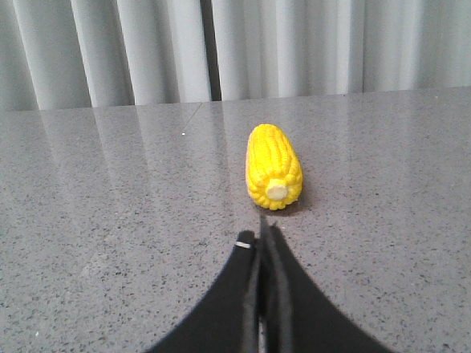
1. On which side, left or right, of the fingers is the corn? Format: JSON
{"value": "right"}
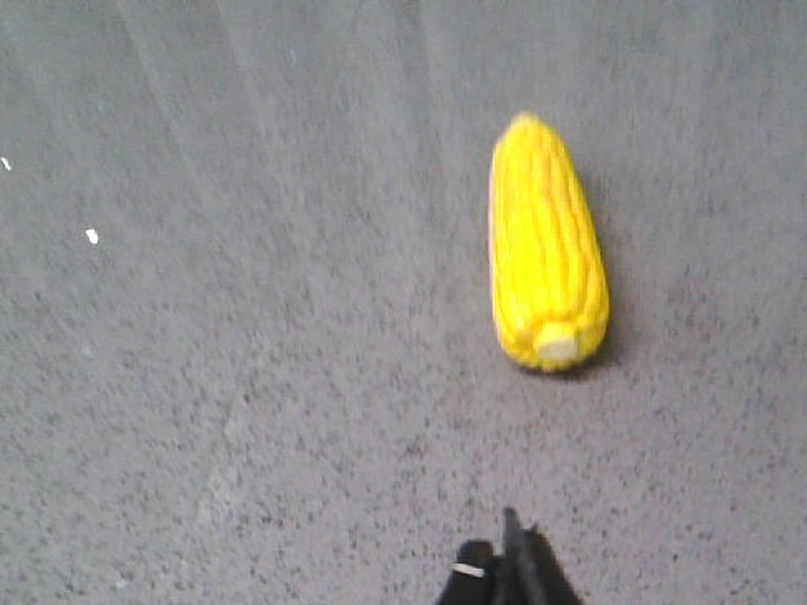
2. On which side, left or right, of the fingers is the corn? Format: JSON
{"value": "right"}
